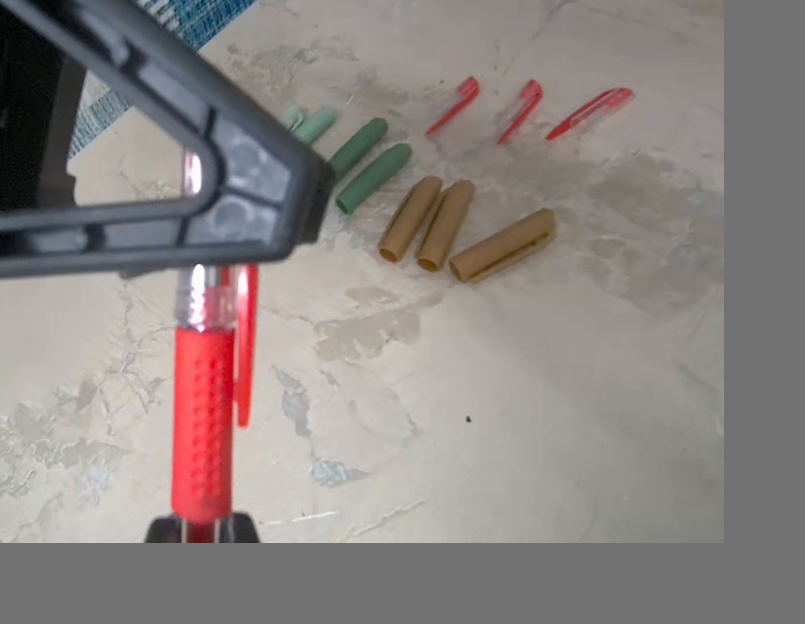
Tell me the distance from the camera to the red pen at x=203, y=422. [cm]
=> 9
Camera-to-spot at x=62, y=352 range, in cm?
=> 34
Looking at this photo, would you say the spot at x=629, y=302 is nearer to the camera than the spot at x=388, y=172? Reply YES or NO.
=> YES
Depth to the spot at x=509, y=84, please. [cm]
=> 41
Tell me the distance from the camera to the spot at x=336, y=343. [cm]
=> 32
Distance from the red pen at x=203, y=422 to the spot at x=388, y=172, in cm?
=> 30
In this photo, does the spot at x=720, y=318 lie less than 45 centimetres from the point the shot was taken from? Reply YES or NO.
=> YES
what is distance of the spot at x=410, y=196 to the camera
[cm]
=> 36
